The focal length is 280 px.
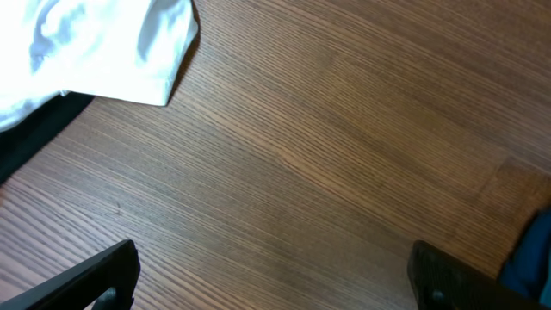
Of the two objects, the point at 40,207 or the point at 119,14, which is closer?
the point at 119,14

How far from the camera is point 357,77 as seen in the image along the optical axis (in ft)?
0.729

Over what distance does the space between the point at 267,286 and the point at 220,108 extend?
0.156m

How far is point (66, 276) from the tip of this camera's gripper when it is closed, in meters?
0.057

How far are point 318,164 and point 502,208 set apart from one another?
15.8 cm

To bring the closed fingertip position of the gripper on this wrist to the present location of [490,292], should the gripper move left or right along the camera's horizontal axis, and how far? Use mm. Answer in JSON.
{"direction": "right", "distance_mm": 49}

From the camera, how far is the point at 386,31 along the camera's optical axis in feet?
0.717

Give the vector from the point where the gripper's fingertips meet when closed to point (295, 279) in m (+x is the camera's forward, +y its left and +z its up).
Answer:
(0.144, -0.018, -0.072)

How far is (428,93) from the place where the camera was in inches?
8.75

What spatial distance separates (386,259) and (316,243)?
0.203 feet

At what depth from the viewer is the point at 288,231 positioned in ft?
0.771

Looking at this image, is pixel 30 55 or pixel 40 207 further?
pixel 40 207

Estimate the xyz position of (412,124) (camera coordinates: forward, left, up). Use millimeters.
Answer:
(225, -111, 25)

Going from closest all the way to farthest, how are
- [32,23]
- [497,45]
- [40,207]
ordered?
1. [32,23]
2. [497,45]
3. [40,207]

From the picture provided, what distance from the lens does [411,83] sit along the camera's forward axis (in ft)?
0.728

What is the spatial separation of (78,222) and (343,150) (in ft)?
0.767

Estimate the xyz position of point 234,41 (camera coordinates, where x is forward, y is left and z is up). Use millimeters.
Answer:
(222, 33, 91)

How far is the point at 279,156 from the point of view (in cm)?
22.9

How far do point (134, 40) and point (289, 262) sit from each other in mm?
208

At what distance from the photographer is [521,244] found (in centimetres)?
23.2

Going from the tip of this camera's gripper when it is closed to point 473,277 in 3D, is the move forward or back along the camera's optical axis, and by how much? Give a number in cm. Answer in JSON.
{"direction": "back", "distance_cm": 2.8}

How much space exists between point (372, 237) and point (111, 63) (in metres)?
0.245

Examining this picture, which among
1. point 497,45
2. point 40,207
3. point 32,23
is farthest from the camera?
point 40,207

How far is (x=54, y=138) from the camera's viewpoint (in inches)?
9.11

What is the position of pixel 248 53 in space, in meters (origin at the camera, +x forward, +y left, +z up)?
(0.222, 0.022, 0.081)

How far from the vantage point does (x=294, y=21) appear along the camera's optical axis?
219 millimetres
